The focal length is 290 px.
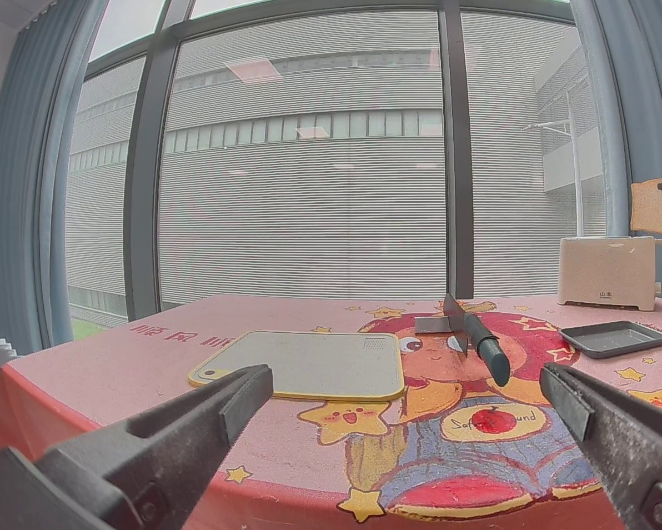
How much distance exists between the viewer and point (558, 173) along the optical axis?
87.5 centimetres

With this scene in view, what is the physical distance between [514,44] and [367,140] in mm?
807

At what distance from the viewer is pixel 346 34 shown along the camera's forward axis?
1061 mm

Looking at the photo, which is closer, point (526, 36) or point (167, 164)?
point (526, 36)

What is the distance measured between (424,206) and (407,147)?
249 mm

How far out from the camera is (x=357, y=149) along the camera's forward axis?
1.104 metres

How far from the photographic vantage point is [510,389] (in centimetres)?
25.7

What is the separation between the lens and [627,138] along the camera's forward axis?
0.581 m

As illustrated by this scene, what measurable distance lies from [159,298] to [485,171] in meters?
1.632

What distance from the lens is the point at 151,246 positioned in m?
1.363

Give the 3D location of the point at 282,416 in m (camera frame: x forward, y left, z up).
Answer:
(0.260, 0.049, -0.142)

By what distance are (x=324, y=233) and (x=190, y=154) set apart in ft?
2.592

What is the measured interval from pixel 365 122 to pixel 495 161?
55.4 centimetres

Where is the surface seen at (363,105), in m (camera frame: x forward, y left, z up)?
(1.078, -0.115, 0.658)

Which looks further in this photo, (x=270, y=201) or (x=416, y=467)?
(x=270, y=201)

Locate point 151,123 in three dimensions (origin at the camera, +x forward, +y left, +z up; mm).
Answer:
(1253, 925, 661)

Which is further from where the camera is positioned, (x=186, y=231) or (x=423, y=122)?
(x=186, y=231)

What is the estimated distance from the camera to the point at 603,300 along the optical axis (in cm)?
43.6

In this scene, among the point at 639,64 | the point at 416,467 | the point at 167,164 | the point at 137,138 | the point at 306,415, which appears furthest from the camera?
the point at 167,164

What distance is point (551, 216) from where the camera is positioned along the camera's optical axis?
906mm

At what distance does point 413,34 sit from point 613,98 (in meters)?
0.878

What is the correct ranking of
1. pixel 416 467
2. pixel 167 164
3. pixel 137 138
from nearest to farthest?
1. pixel 416 467
2. pixel 137 138
3. pixel 167 164

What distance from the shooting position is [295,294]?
1.241 m
